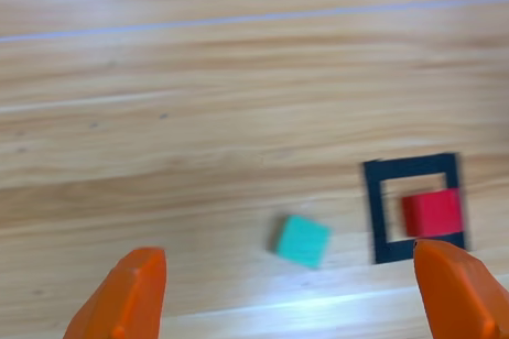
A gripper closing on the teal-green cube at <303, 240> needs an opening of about 4.2 centimeters.
